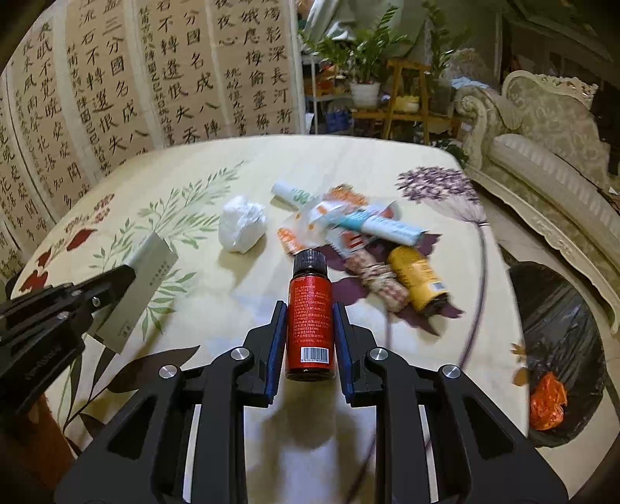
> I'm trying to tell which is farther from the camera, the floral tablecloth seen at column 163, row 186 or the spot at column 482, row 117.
the spot at column 482, row 117
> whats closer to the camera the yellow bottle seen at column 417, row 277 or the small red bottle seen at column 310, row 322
the small red bottle
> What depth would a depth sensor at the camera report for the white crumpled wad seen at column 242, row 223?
19 centimetres
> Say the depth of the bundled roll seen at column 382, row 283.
15 centimetres
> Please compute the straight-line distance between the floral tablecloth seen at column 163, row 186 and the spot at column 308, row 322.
34 centimetres
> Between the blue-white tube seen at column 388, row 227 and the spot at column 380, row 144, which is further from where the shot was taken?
the spot at column 380, row 144
